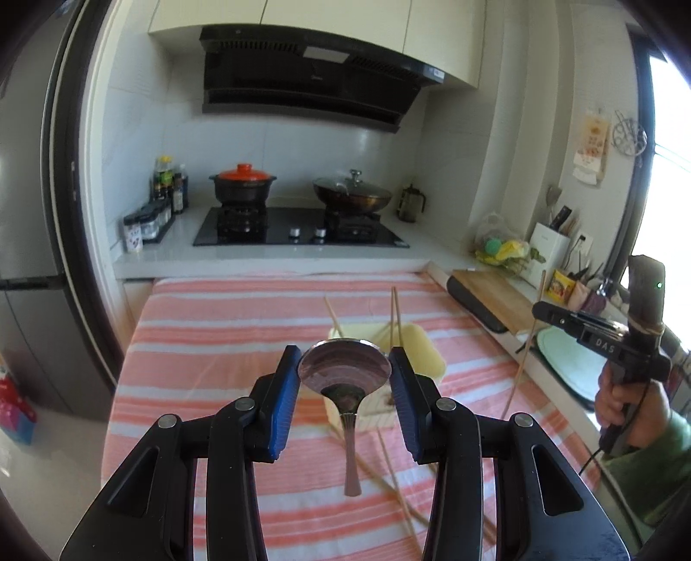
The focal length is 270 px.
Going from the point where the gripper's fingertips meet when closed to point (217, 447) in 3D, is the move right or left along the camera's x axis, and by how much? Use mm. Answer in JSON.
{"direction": "left", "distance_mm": 33}

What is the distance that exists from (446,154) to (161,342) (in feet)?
4.15

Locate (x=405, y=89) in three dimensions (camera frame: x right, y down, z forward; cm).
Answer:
(26.6, -83.2, 88.7)

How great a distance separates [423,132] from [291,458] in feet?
4.72

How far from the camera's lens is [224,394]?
0.38m

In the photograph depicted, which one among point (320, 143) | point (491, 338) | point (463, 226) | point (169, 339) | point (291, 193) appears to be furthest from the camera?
point (291, 193)

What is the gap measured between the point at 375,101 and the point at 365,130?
0.20 meters

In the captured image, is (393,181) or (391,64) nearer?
(391,64)

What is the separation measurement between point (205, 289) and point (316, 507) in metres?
0.56

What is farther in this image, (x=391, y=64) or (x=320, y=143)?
(x=320, y=143)

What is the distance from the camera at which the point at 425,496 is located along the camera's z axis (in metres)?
0.28

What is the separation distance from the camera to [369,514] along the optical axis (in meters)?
0.25

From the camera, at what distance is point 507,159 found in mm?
876

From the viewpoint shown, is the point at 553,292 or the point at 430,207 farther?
the point at 430,207

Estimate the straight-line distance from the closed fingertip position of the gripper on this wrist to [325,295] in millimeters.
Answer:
566

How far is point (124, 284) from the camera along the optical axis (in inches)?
23.25

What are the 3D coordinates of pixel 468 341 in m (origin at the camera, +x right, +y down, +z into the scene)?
(0.319, 0.141, 0.615)

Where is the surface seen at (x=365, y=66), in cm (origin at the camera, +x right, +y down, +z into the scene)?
(8.4, -84.1, 76.3)

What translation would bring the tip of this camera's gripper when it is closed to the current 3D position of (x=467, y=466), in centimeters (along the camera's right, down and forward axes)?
(3.1, 1.0, -8.1)

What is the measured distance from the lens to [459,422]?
0.07 meters

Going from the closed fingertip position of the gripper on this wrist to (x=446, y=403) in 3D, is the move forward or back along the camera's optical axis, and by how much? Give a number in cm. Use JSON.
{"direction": "back", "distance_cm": 5.5}

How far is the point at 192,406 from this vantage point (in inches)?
13.58

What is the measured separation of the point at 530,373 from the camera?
1.641 feet

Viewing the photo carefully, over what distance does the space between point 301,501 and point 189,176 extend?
1.22 meters

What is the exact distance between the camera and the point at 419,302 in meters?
0.74

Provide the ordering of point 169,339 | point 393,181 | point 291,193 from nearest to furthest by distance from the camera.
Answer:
1. point 169,339
2. point 291,193
3. point 393,181

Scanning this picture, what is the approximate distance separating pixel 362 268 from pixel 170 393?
2.066 feet
